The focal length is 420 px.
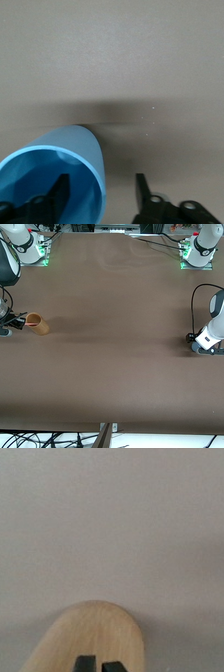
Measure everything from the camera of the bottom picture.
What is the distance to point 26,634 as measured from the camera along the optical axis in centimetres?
35.9

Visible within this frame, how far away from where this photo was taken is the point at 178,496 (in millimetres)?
324

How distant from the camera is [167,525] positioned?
32.9 cm

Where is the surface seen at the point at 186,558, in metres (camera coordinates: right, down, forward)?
(0.059, -0.001, 0.334)

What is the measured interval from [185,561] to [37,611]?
0.13 m

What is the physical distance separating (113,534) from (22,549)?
0.242 feet

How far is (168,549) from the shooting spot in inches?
13.12

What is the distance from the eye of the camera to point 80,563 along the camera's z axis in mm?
342

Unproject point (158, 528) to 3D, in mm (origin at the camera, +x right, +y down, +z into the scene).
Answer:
(37, -25, 330)

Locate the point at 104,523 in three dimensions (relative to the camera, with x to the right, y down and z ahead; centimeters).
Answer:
(-0.6, -2.9, 33.3)

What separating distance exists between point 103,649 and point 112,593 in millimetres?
99

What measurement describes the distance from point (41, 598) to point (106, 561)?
62 millimetres

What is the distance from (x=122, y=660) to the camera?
26.4cm

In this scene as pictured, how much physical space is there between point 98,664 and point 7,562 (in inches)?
5.96

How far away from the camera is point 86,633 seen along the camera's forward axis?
0.835 feet

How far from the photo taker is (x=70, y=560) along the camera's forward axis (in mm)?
342

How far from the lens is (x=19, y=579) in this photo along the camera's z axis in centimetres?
34.9

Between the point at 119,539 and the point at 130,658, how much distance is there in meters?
0.10
